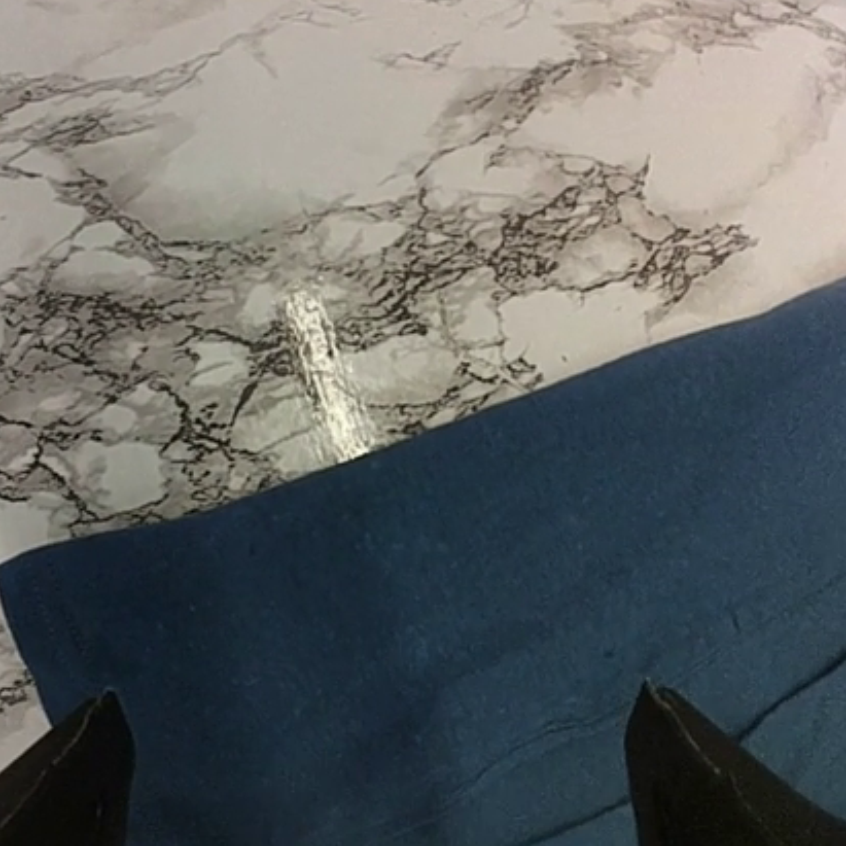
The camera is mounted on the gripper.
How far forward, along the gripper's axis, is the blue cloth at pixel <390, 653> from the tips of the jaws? Around 0.08 m forward.
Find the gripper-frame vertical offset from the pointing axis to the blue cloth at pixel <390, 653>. Go 0.07 m down.
